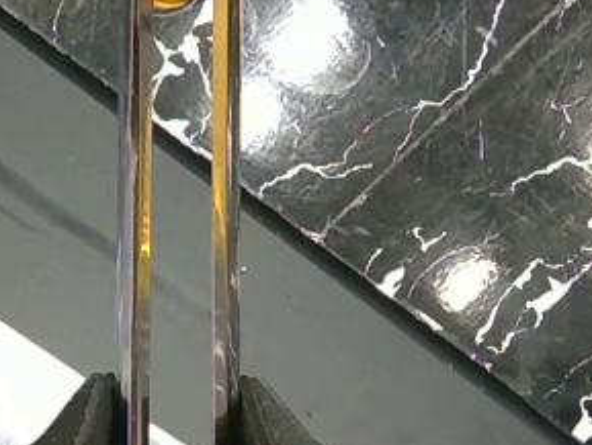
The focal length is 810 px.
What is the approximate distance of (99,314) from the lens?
1.102ft

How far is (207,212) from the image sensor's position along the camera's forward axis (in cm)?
30.4

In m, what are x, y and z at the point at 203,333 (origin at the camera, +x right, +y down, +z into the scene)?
(-0.039, 0.047, 0.334)

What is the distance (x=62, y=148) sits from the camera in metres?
0.30

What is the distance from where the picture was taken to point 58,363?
13.91 inches

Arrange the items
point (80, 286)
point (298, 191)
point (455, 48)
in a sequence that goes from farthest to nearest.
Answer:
1. point (80, 286)
2. point (298, 191)
3. point (455, 48)

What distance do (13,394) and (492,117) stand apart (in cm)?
24.8

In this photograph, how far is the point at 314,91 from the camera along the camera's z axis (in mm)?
280

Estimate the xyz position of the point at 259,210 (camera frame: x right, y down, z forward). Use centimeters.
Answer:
(-1.5, -0.4, 30.4)

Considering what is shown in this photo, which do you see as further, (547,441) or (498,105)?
(547,441)

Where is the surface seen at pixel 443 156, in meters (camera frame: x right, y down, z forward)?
(0.049, -0.022, 0.286)

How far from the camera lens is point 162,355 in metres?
0.34

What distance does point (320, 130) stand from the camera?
28.6 cm

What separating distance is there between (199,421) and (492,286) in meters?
0.14

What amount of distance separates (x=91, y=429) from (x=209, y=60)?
189 millimetres

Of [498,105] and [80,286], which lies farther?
[80,286]

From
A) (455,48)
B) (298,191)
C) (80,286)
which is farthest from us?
(80,286)

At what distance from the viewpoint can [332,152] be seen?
0.951 feet

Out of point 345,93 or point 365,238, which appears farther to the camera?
point 365,238

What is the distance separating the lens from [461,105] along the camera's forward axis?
276 millimetres

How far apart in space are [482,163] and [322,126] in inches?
2.18

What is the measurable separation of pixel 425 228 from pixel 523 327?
5.7 centimetres

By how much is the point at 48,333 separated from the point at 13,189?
0.07m
